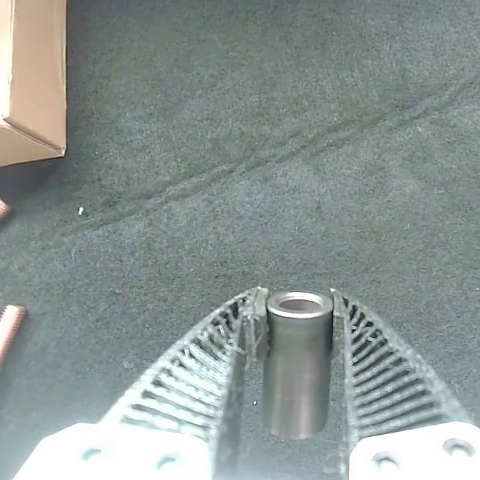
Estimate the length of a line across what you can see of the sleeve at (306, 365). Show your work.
Actual span ~ 1.8 cm
Opposite edges: (264, 364), (330, 367)
Span in pixels = sqrt((330 - 264)**2 + (367 - 364)**2) = 66 px
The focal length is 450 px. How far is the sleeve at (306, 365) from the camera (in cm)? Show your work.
Distance from the camera = focal length * actual span / span in pixels = 450 * 1.8 / 66 = 12.3 cm
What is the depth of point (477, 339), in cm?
19.1
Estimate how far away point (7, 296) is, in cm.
24.0
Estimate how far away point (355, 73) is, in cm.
22.3
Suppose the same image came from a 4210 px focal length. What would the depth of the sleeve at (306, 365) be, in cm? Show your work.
Distance from the camera = focal length * actual span / span in pixels = 4210 * 1.8 / 66 = 114.8 cm
